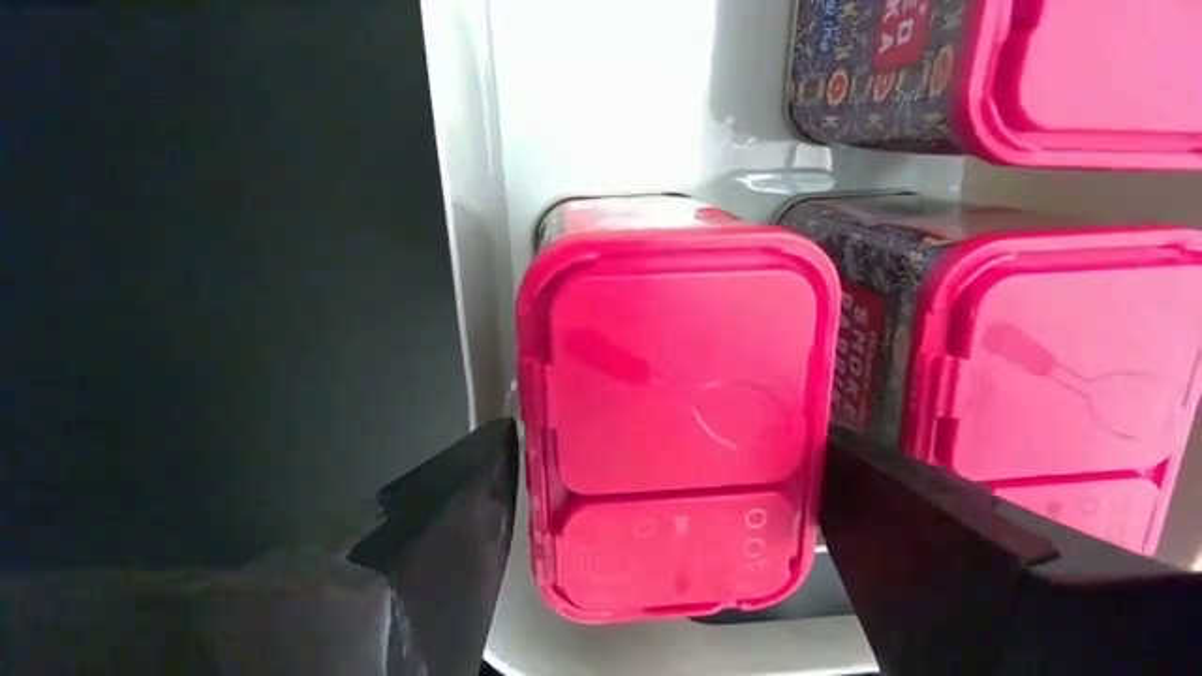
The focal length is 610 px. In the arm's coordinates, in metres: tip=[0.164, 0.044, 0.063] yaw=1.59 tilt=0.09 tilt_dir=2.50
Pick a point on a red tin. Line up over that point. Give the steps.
Red tin: pixel (677, 423)
Going straight down, the gripper lands at: (668, 448)
Gap right in the picture ≈ -0.002 m
Gap up in the picture ≈ 0.013 m
Picture right, in the arm's axes = (cos(yaw), sin(yaw)) = (cos(1.59), sin(1.59)) = (-0.019, 1.000)
Picture up, in the arm's axes = (-sin(yaw), cos(yaw)) = (-1.000, -0.019)
Move = gap right × picture right + gap up × picture up = -0.002 × (-0.019, 1.000) + 0.013 × (-1.000, -0.019) = (-0.013, -0.002) m
Target = tip + move = (0.164, 0.044) + (-0.013, -0.002) = (0.151, 0.042) m
Distance to move = √((-0.013)² + (-0.002)²) = 0.013 m
Already lined up (within 0.02 m)? 0.013 < 0.02, so yes
